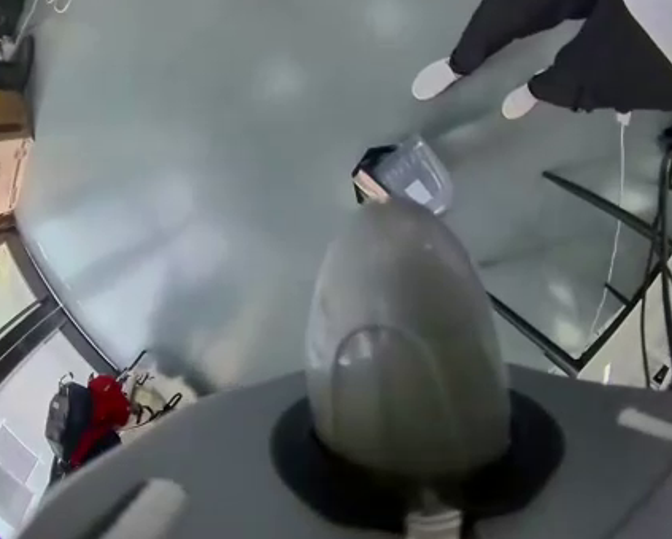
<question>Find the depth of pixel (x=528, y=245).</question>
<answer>0.925 metres.</answer>
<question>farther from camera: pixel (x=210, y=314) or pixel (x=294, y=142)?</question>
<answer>Pixel (x=210, y=314).</answer>
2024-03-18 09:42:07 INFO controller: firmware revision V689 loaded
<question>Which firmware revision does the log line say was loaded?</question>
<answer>The log line says firmware revision V689 was loaded.</answer>
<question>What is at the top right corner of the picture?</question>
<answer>A person's legs and feet</answer>
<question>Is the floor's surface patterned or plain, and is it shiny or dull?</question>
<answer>Plain and shiny</answer>
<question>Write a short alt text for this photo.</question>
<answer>A wide-angle view looking down past a rounded translucent device at a shiny grey-green floor, with a person standing nearby.</answer>
